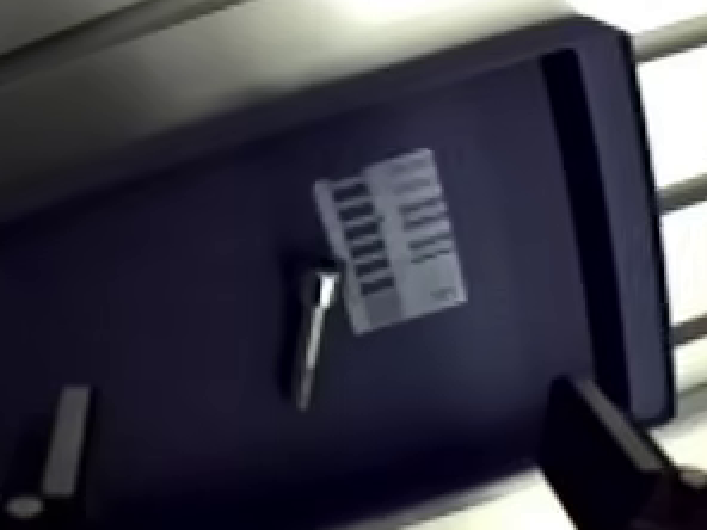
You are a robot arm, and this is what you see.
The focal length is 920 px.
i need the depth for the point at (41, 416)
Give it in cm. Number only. 27.1
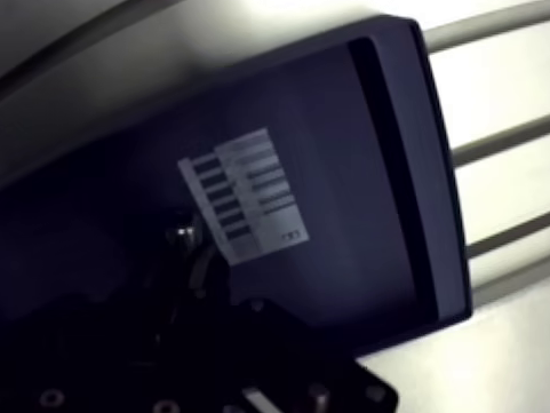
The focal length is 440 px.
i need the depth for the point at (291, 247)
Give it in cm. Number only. 17.9
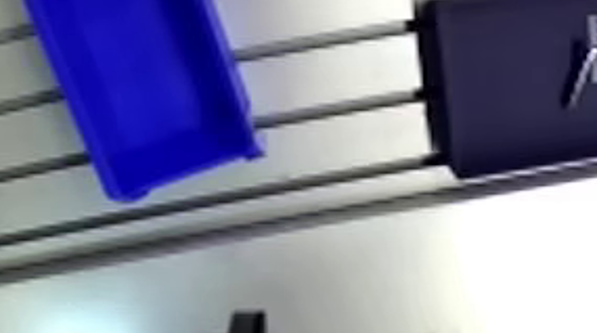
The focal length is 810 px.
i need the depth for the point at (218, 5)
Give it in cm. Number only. 53.9
